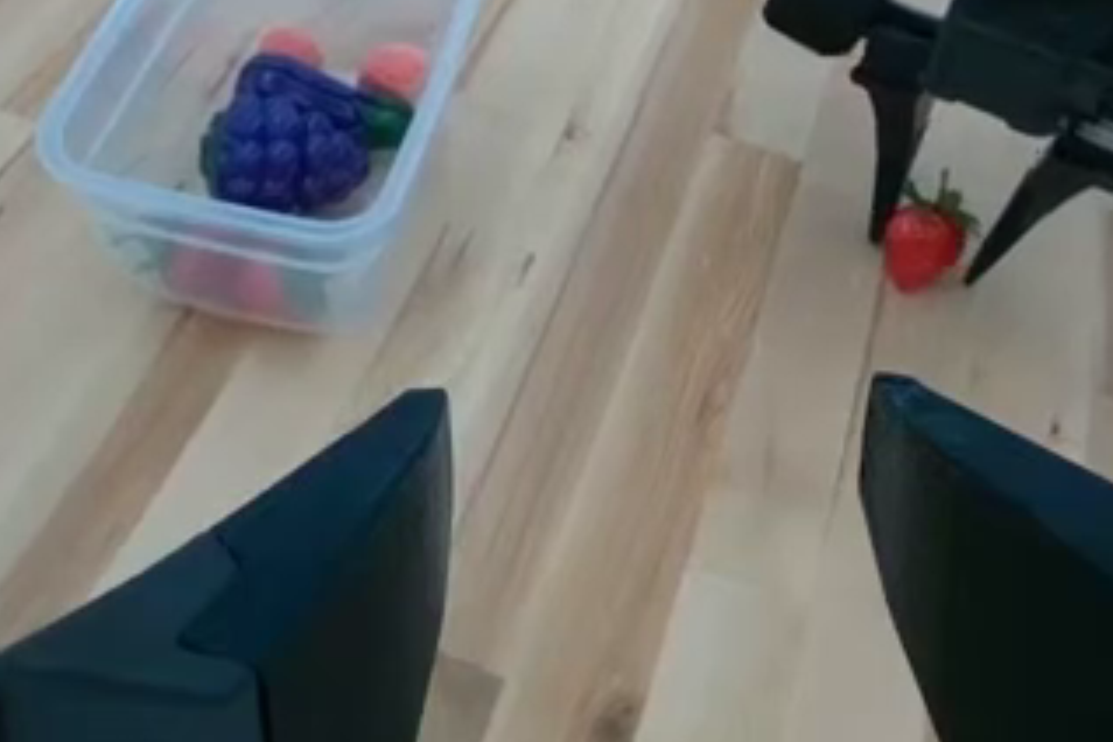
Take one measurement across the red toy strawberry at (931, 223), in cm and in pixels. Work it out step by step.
True size ≈ 4.3 cm
Edge pixels: (887, 269), (958, 197)
Size in pixels = √((958 - 887)² + (269 - 197)²) = 101 px
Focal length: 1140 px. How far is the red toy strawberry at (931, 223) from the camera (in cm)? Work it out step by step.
Distance from the camera = focal length · true size / size in pixels = 1140 · 4.3 / 101 = 48.5 cm
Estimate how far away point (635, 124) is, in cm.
51.6
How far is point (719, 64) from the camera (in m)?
0.548
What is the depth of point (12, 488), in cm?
37.8
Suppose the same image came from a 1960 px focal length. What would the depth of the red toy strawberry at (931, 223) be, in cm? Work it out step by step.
Distance from the camera = focal length · true size / size in pixels = 1960 · 4.3 / 101 = 83.4 cm
